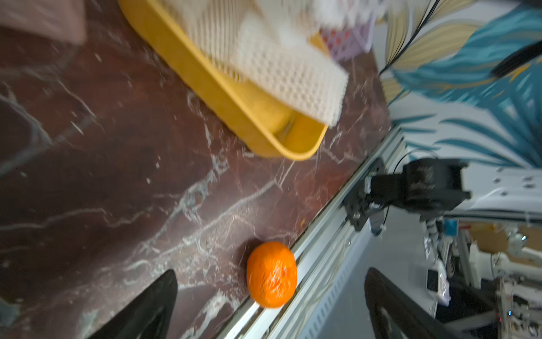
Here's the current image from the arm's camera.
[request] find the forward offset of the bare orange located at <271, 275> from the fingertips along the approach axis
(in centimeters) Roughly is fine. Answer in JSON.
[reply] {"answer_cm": 7}
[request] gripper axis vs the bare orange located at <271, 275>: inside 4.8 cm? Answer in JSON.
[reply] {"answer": false}
